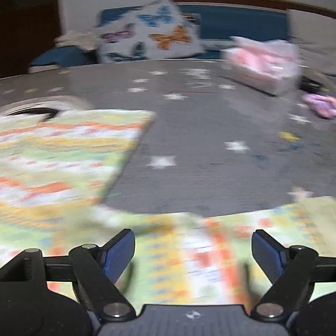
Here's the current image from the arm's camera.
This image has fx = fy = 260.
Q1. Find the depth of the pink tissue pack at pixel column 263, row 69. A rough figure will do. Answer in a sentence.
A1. The camera sees the pink tissue pack at pixel column 263, row 69 at a depth of 379 mm.

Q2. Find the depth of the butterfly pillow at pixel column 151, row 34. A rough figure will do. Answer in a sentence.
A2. The camera sees the butterfly pillow at pixel column 151, row 34 at a depth of 1398 mm.

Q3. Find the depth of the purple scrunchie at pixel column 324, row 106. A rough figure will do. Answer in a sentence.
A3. The camera sees the purple scrunchie at pixel column 324, row 106 at a depth of 329 mm.

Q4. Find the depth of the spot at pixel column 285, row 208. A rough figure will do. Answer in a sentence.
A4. The camera sees the spot at pixel column 285, row 208 at a depth of 208 mm.

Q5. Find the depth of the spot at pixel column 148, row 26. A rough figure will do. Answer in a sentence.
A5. The camera sees the spot at pixel column 148, row 26 at a depth of 1407 mm.

